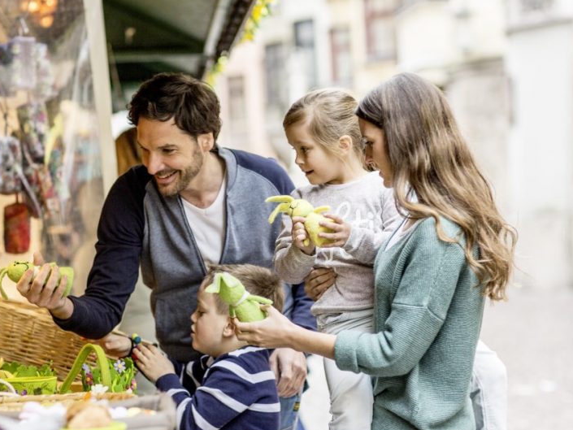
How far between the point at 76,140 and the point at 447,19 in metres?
20.1

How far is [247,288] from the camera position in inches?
124

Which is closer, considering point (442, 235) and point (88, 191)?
point (442, 235)

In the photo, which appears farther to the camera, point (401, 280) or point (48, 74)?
point (48, 74)

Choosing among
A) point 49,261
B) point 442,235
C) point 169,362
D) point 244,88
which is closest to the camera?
point 442,235

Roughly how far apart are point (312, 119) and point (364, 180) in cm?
28

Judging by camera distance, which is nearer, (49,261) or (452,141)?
(452,141)

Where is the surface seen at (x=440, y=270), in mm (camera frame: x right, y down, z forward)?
(392, 140, 2627)

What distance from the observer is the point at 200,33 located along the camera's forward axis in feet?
24.7

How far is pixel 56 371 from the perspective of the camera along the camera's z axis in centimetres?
347

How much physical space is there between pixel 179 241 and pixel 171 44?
16.4 feet

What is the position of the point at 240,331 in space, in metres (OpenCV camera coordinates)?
(-0.12, 0.30, 2.66)

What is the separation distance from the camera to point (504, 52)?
2292 cm

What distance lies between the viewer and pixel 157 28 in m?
7.30

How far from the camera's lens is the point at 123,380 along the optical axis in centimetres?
313

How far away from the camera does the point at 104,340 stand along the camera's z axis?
3.30 meters

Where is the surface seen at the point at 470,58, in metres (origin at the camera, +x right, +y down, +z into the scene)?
(4.15, -3.53, 23.32)

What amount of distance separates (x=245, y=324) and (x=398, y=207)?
522 mm

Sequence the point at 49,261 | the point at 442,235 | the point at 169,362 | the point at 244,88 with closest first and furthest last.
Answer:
the point at 442,235 < the point at 169,362 < the point at 49,261 < the point at 244,88

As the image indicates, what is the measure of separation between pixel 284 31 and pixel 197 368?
31682 mm

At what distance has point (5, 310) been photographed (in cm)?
342

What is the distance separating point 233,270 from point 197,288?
0.28 m

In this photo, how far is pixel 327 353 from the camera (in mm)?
2683
